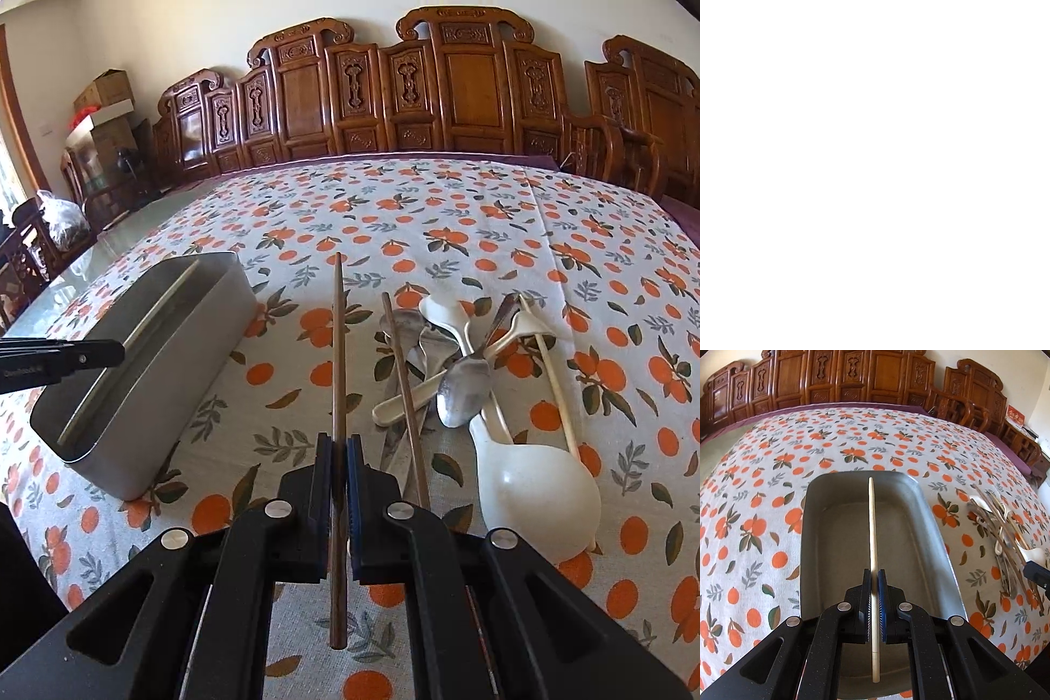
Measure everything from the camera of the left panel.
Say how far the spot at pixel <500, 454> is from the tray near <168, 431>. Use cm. 19.2 cm
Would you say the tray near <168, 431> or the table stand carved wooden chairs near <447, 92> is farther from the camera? The table stand carved wooden chairs
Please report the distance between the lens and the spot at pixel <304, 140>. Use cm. 122.4 cm
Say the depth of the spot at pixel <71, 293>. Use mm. 476 mm
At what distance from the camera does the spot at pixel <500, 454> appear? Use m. 0.129 m
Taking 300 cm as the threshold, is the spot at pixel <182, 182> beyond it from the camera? No
